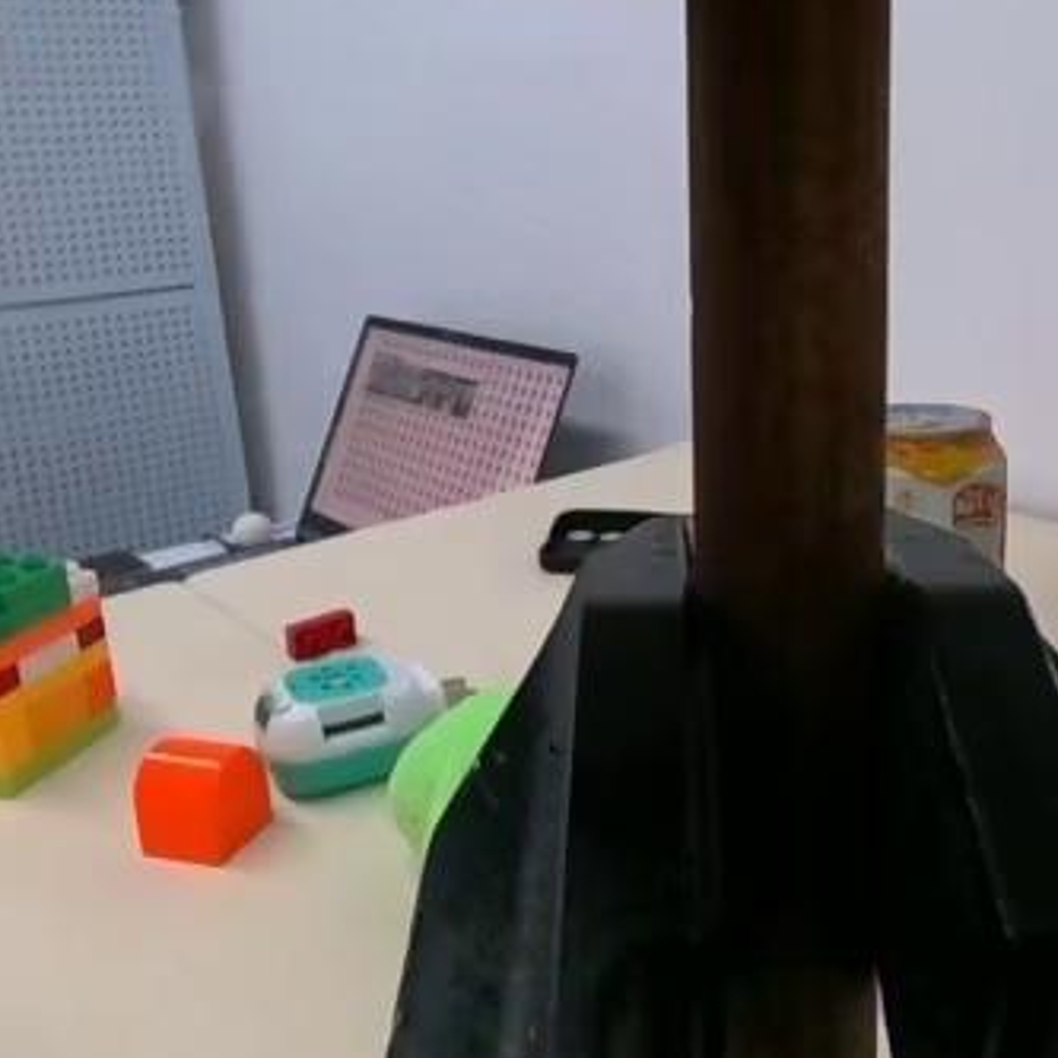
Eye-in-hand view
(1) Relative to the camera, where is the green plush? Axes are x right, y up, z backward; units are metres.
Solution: (-0.069, -0.109, -0.389)
